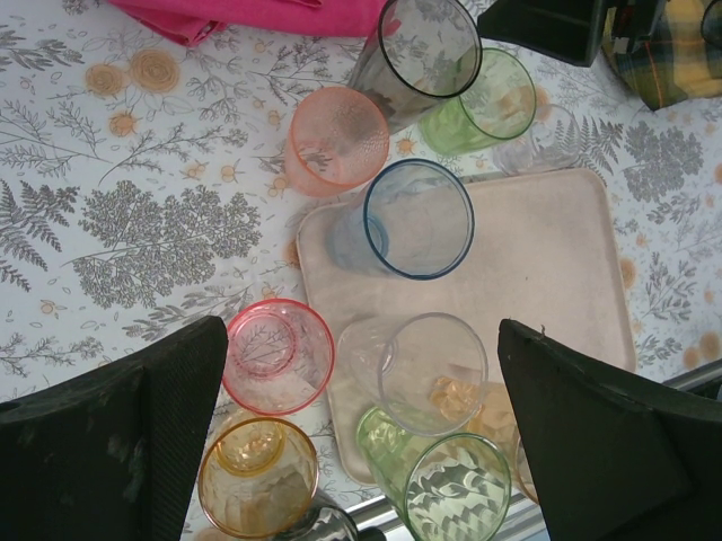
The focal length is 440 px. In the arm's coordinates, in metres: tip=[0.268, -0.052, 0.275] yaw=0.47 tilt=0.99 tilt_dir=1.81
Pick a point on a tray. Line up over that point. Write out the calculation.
Tray: pixel (539, 265)
Going straight down, the gripper lands at: (269, 316)
Error right in the picture ≈ 0.302 m
Error up in the picture ≈ 0.055 m
Picture right, in the arm's axes = (cos(yaw), sin(yaw)) = (cos(0.47), sin(0.47)) = (0.892, 0.453)
Picture up, in the arm's axes = (-sin(yaw), cos(yaw)) = (-0.453, 0.892)
Move = error right × picture right + error up × picture up = 0.302 × (0.892, 0.453) + 0.055 × (-0.453, 0.892) = (0.244, 0.186) m
Target = tip + move = (0.268, -0.052) + (0.244, 0.186) = (0.512, 0.134) m
Length of the move = √(0.244² + 0.186²) = 0.307 m
Already lined up (within 0.02 m)? 0.307 ≥ 0.02, so no
